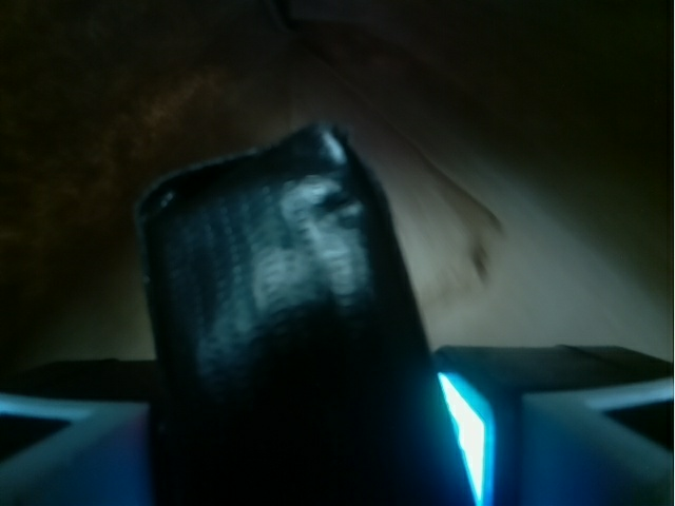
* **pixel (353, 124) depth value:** 11 centimeters
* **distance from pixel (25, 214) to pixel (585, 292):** 17 centimeters
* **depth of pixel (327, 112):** 11 centimeters
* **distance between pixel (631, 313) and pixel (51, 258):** 18 centimeters
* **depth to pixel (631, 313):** 9 centimeters
